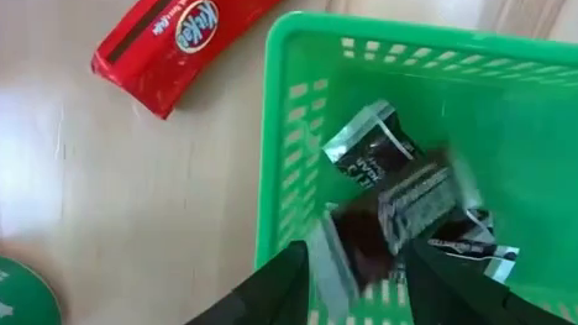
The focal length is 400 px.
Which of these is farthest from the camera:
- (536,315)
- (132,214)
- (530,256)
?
(132,214)

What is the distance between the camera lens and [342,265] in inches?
5.38

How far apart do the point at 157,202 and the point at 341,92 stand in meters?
0.10

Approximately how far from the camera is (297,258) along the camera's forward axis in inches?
3.60

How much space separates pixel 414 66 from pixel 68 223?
6.78 inches

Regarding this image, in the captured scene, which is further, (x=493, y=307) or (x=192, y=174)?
(x=192, y=174)

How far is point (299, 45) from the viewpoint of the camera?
10.7 centimetres

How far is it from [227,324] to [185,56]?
0.11m

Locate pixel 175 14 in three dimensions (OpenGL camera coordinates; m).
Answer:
(-0.038, 0.051, -0.144)

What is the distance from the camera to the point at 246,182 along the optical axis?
177 mm

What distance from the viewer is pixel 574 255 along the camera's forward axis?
158 mm

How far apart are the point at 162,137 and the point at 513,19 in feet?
0.48

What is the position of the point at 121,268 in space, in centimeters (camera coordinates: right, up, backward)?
(-8.2, -5.3, -20.1)

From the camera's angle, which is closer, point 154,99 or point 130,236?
point 154,99

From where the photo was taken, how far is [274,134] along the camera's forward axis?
110 millimetres

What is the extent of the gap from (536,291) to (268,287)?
14.7cm

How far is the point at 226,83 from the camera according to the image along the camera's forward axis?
16.6 centimetres

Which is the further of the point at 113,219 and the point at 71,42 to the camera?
the point at 113,219

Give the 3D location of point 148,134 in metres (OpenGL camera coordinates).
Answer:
(-0.060, 0.012, -0.178)

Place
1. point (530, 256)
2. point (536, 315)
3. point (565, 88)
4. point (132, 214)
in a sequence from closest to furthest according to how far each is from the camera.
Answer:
1. point (536, 315)
2. point (565, 88)
3. point (530, 256)
4. point (132, 214)

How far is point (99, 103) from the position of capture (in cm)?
17.8

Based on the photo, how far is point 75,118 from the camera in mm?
182

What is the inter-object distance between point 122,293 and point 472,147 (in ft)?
0.59
